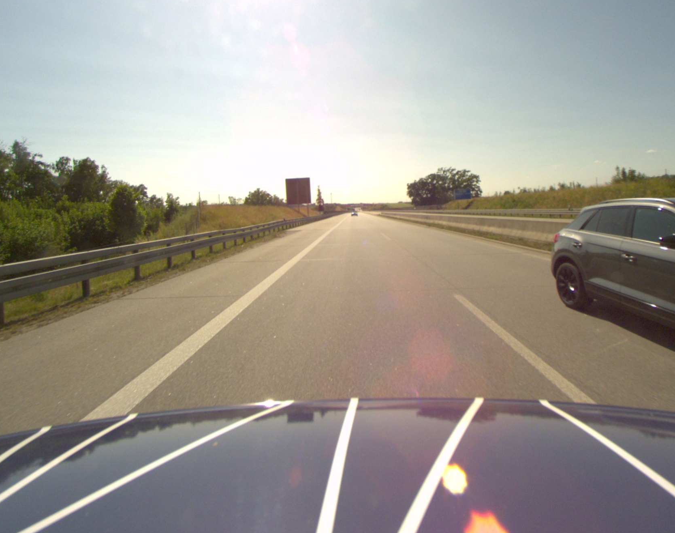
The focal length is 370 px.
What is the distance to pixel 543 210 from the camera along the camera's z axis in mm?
39287

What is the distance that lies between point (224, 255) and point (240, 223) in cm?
1807

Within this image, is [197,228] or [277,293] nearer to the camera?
[277,293]

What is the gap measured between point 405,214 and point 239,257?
41522 mm

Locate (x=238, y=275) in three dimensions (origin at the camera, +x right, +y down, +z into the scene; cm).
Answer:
(-267, 21, 1023)

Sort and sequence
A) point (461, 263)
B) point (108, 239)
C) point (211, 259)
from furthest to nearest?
1. point (108, 239)
2. point (211, 259)
3. point (461, 263)

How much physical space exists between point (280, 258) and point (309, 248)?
311 centimetres

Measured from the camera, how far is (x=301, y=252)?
49.5ft

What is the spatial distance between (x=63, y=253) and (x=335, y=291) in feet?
132

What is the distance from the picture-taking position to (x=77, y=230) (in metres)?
40.4

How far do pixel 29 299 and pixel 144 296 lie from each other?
2002 mm

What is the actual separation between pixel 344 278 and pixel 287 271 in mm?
2354

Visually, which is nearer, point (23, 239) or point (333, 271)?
point (333, 271)

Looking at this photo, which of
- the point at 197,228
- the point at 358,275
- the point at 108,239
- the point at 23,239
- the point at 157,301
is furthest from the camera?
the point at 108,239

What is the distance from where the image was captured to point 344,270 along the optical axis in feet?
33.7

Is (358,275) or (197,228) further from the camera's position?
(197,228)

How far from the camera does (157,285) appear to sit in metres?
9.34

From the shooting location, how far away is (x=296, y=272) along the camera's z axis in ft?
33.7

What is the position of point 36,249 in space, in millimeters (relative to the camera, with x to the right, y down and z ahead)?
(-26383, -1617, 33759)

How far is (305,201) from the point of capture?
78.9m

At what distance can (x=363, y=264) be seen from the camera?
441 inches

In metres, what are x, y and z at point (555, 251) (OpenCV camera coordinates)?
(3.56, -0.24, 5.88)

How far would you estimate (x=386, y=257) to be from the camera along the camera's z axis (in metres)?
12.8
